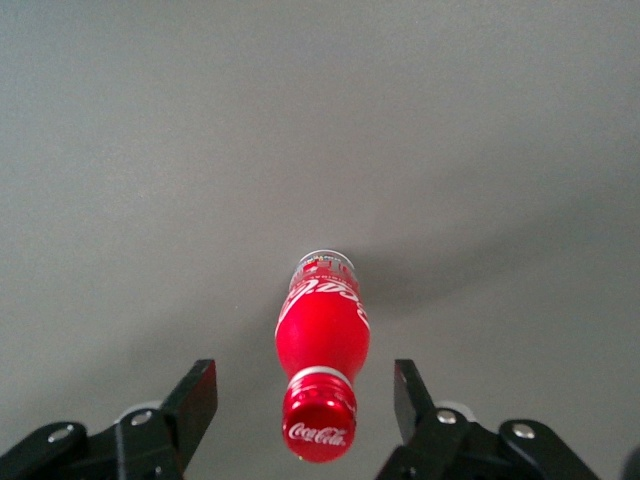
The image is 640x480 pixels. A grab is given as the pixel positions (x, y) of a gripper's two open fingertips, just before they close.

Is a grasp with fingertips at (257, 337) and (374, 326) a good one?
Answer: No

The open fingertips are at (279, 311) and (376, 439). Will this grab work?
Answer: Yes

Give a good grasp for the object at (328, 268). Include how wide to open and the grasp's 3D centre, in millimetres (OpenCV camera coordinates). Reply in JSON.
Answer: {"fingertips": [[259, 366], [374, 360]], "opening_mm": 50, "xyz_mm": [-3, 53, 168]}

